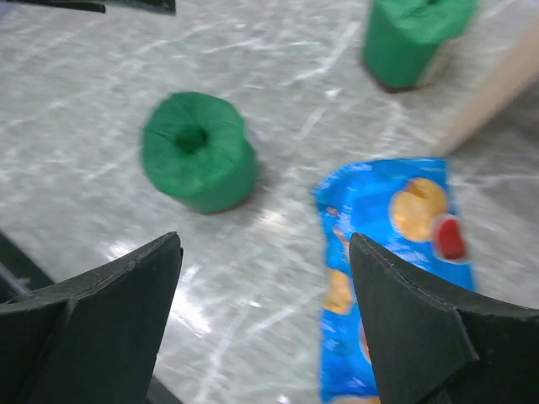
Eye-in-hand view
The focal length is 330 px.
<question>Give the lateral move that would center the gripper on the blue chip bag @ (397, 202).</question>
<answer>right by 14.0 centimetres</answer>
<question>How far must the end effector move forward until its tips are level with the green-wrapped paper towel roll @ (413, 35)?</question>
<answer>27.2 centimetres</answer>
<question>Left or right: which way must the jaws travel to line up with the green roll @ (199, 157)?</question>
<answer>left</answer>
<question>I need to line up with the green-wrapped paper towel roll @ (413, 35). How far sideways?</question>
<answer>right by 14.7 centimetres</answer>
